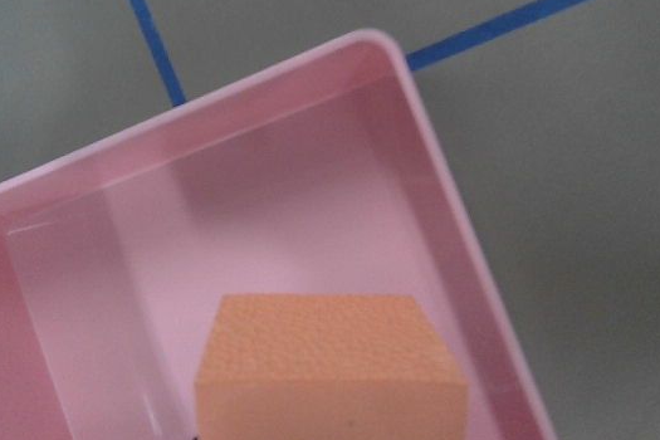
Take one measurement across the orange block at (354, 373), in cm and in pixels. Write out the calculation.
Actual size ≈ 4.9 cm
Endpoints: (199, 373), (462, 373)
Size in the image = 462 - 199 = 263 px
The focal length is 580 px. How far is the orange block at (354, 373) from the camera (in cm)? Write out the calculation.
Depth = focal length × actual size / size in the image = 580 × 4.9 / 263 = 10.8 cm
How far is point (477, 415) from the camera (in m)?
0.320
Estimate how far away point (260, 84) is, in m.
0.257
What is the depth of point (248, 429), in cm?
10.9
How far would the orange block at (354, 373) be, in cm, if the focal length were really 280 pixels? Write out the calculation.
Depth = focal length × actual size / size in the image = 280 × 4.9 / 263 = 5.2 cm
